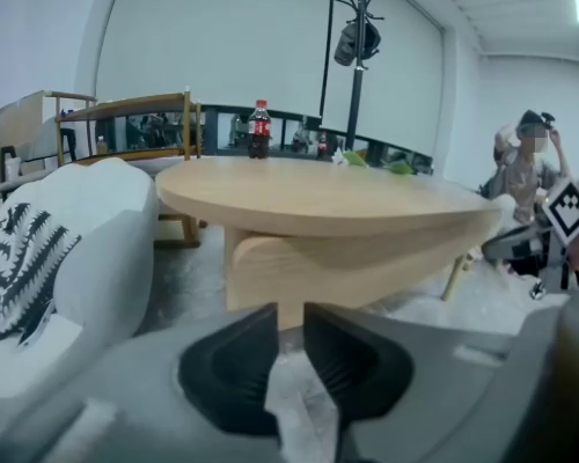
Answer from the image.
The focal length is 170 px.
Q: How far back from the lens is the cola bottle @ (261, 131)?
A: 40.1 centimeters
Q: How far back from the lens is the point at (416, 320)?
A: 51.7 centimeters
Q: How far back from the lens is the point at (313, 129)?
A: 136.0 centimeters
Q: How far back from the lens is the point at (213, 139)?
A: 110.0 centimeters
Q: How far back from the lens is the point at (280, 140)?
A: 145.0 centimeters
Q: How far back from the lens is the point at (224, 183)?
A: 16.0 centimeters
Q: I wonder if the point at (258, 97) is further away from the camera than the point at (329, 117). True or false?
A: false
